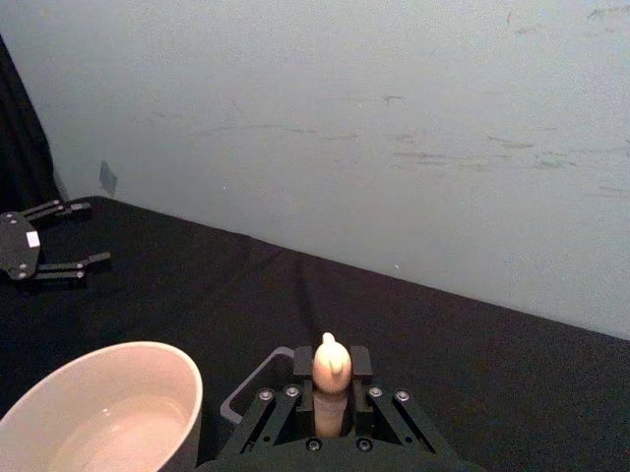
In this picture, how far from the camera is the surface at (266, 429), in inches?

4.5

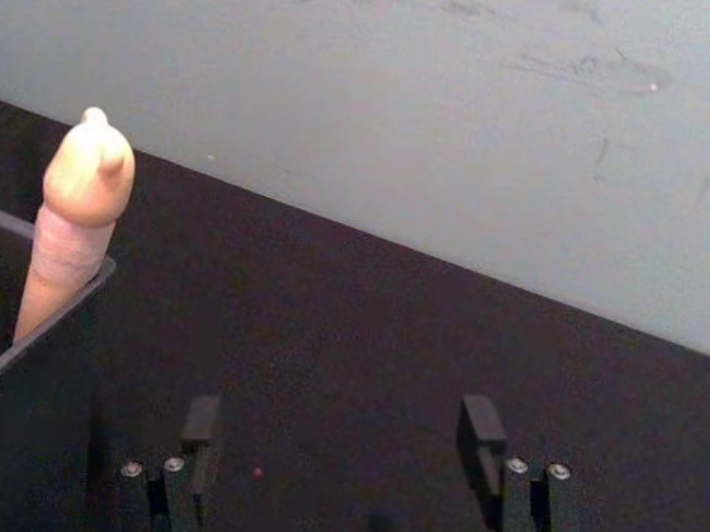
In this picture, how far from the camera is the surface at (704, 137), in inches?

14.0

